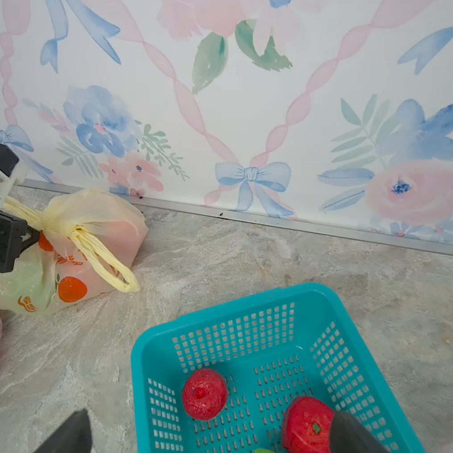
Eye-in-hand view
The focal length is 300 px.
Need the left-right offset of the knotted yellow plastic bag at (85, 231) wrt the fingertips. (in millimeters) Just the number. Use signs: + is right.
-209
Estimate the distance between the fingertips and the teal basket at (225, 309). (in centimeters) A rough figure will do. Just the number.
29
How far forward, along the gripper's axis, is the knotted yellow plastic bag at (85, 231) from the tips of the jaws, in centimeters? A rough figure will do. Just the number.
37
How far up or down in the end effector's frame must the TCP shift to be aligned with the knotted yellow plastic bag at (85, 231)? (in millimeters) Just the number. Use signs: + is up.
-86
